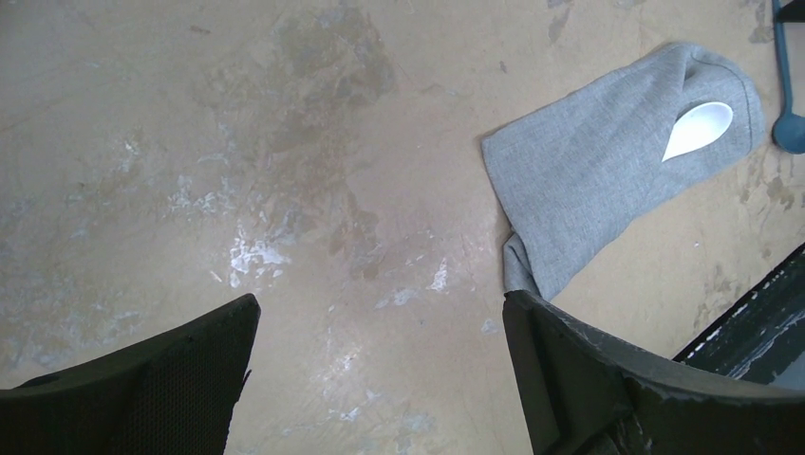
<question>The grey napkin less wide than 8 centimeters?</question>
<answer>No.</answer>
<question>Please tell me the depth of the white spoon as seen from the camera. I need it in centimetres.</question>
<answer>36.9</answer>
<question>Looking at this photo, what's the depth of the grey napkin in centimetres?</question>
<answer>36.1</answer>
